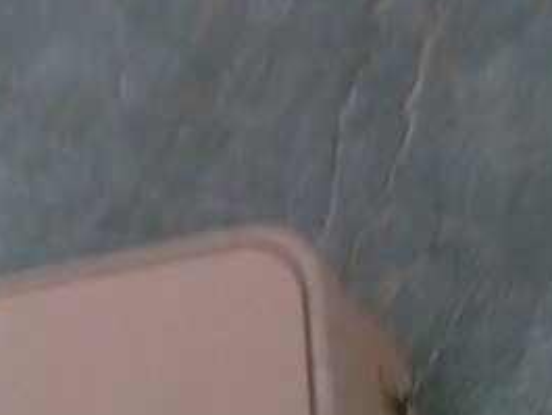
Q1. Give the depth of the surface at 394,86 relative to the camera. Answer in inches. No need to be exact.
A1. 11 inches

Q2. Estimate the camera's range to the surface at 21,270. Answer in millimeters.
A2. 301 millimeters

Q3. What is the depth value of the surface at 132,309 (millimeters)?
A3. 172 millimeters

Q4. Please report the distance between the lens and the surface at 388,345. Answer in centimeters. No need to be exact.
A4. 22 centimeters

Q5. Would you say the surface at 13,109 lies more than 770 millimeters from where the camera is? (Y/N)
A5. N

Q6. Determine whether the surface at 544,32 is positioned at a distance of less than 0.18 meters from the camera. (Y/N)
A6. N

